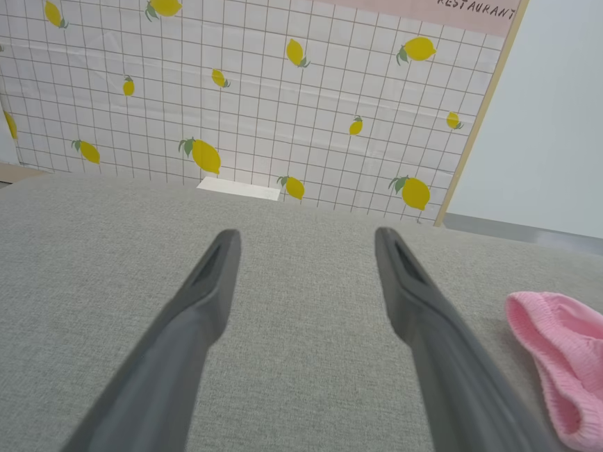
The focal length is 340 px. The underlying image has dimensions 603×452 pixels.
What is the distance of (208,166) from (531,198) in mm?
1003

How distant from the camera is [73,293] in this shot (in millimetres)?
250

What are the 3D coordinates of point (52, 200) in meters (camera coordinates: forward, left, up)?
(0.366, 0.279, 0.029)

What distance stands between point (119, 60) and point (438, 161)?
84.7 centimetres

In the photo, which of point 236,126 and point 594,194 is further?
point 594,194

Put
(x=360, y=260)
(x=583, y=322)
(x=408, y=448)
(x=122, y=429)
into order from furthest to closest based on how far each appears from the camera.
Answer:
(x=360, y=260) > (x=583, y=322) > (x=408, y=448) > (x=122, y=429)

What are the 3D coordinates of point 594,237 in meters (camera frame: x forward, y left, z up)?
(1.133, -0.992, -0.040)

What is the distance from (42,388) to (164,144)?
0.820 metres

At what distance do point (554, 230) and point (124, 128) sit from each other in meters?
1.383

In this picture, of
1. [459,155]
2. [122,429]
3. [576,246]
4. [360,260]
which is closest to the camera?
[122,429]

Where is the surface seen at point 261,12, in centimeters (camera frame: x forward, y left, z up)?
(73.1, 8.9, 48.0)

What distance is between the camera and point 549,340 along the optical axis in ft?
0.759

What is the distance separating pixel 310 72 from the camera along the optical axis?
0.791 metres

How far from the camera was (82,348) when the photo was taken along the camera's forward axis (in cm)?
21.4

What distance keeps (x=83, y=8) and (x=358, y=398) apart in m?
0.980

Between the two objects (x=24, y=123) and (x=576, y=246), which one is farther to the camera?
(x=576, y=246)

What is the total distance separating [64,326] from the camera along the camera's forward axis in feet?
0.737

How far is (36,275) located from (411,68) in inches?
31.63

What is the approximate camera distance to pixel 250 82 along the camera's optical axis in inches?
31.84

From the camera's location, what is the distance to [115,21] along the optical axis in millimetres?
754

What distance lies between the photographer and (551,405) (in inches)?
8.40

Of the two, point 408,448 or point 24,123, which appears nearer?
point 408,448

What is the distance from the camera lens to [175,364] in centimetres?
6.7
